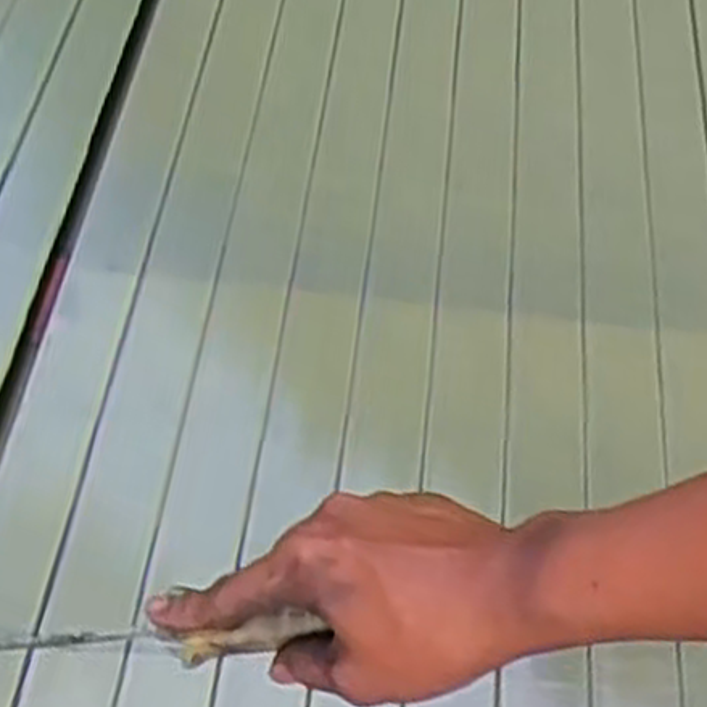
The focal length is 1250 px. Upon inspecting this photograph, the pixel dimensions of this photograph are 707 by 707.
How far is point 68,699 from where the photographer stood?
2.514ft

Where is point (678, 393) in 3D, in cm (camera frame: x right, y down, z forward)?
(25.1, 3.1, 96.6)

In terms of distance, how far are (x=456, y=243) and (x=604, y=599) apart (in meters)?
0.582

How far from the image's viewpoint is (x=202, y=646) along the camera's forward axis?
1.855 feet

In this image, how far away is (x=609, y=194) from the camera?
1.100 meters

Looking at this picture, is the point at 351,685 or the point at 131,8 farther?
the point at 131,8

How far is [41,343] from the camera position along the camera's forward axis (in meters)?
0.963

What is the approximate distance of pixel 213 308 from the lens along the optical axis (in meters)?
0.983

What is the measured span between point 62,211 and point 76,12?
27.0cm

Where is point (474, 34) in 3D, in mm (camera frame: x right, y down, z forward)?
(113, -298, 1154)

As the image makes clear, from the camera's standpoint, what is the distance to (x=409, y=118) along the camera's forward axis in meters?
1.039

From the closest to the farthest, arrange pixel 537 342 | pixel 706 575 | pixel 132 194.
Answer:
pixel 706 575 → pixel 537 342 → pixel 132 194

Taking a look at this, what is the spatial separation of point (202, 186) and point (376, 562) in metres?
0.615

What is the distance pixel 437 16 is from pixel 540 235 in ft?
0.935

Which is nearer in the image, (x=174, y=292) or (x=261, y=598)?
(x=261, y=598)

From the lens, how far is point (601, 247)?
1.042 metres

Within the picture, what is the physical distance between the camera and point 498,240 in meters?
1.007

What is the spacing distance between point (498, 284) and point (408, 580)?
1.739ft

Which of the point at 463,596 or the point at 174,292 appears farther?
the point at 174,292

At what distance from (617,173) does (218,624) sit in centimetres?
71.0

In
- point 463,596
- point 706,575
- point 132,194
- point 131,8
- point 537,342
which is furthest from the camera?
point 131,8

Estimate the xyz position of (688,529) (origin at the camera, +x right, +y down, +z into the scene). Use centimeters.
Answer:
(11.4, 5.9, 42.8)

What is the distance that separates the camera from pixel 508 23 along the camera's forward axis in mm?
1161
